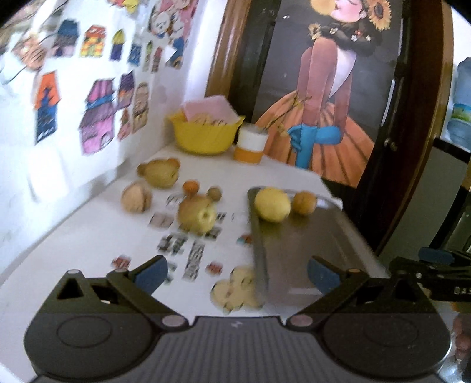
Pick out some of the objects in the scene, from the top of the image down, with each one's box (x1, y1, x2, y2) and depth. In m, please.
- pink plastic container: [182, 95, 240, 124], 0.579 m
- yellow plastic basket: [168, 110, 245, 155], 0.533 m
- white and orange pot: [234, 123, 268, 164], 0.563 m
- brown pear: [137, 160, 179, 189], 0.358 m
- brown round fruit: [182, 180, 200, 196], 0.376 m
- small brown ball: [121, 182, 152, 213], 0.286 m
- brown round fruit: [207, 186, 222, 202], 0.379 m
- yellow round fruit: [254, 188, 291, 223], 0.345 m
- gray metal tray: [248, 188, 388, 306], 0.302 m
- brown round fruit: [292, 191, 317, 216], 0.393 m
- brown pear: [177, 195, 217, 235], 0.264 m

